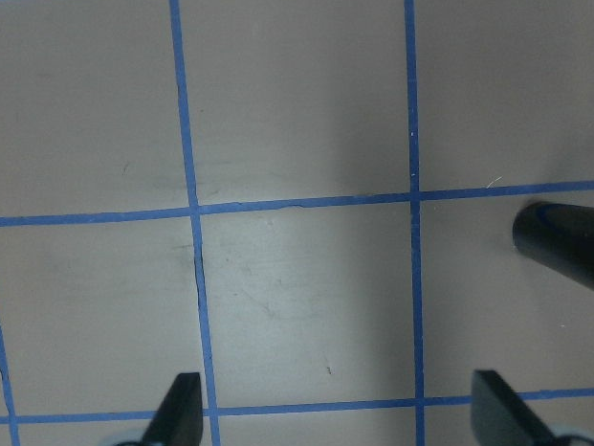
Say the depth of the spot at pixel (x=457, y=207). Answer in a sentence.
I'd estimate 0.479 m.

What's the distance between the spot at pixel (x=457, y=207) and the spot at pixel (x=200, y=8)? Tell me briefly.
About 0.343 m, straight-line.

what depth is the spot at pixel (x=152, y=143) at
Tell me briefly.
Roughly 0.476 m.

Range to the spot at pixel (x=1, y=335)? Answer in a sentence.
The spot at pixel (x=1, y=335) sits about 0.513 m away.

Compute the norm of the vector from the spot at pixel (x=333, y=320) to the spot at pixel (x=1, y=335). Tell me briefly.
~0.384 m

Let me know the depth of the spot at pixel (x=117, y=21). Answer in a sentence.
That's 0.459 m.

